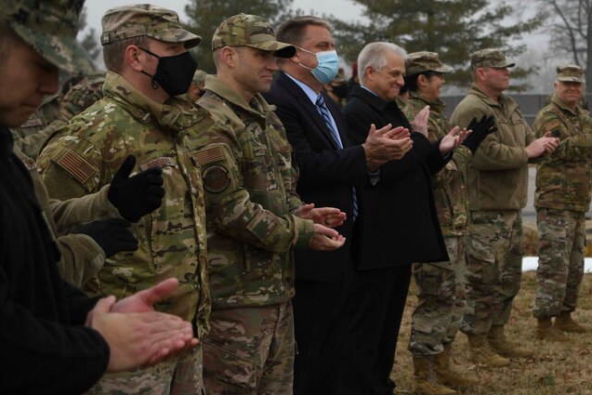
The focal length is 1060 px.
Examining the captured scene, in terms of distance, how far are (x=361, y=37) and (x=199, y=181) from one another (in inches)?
1251

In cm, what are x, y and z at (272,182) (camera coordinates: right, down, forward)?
(-10, -6, 464)

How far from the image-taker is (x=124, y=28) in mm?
3921

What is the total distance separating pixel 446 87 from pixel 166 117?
37446mm

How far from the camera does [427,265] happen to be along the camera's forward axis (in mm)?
7112

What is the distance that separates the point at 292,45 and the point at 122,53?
5.10ft

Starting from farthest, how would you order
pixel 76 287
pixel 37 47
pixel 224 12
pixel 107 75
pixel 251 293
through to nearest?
pixel 224 12
pixel 251 293
pixel 107 75
pixel 76 287
pixel 37 47

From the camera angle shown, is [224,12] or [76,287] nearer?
[76,287]

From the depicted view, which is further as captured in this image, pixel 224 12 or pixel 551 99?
pixel 224 12

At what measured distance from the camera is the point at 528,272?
1091cm

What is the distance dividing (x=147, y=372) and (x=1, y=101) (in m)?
1.45

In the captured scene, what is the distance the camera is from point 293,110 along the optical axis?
18.2 feet

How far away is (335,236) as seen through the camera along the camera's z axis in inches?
181

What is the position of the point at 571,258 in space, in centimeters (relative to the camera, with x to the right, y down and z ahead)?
(222, 49, 847)

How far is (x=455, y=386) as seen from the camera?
23.8ft

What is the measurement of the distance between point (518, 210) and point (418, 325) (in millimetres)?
1364

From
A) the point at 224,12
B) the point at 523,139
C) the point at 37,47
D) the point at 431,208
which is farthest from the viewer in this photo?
the point at 224,12

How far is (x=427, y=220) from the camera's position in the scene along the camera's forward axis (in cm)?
651

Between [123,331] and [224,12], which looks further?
[224,12]

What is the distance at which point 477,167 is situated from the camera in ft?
25.4

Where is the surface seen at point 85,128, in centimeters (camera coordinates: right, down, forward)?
(-73, -24, 378)

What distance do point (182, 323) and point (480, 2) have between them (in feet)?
111

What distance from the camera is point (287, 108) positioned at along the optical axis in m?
5.55
